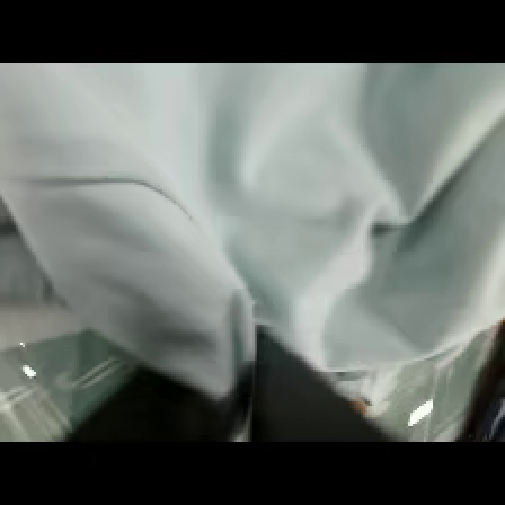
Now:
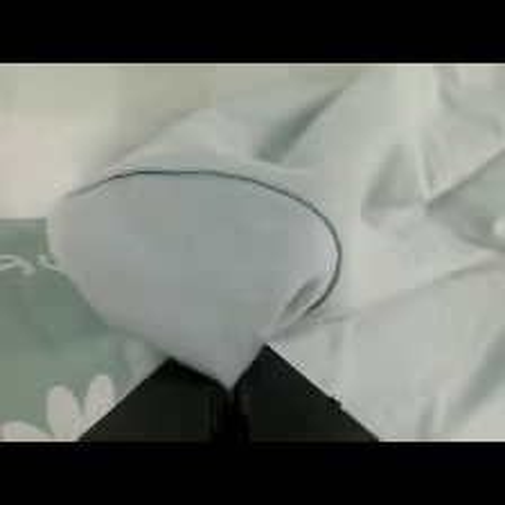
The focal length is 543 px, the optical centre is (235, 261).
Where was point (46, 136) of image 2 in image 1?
out of view
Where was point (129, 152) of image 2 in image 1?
out of view
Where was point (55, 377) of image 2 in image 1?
out of view
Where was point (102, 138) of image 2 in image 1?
out of view
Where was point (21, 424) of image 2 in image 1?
out of view
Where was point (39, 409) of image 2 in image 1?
out of view
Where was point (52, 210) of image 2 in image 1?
out of view
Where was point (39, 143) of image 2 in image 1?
out of view
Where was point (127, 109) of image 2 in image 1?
out of view
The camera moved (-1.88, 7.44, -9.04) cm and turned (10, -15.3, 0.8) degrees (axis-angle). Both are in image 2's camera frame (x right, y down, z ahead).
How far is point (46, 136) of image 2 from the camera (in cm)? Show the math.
In image 1: out of view, so can't triangulate
Depth by eye ~ 20.8 cm
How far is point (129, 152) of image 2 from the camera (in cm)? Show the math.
In image 1: out of view, so can't triangulate
Depth by eye ~ 22.5 cm
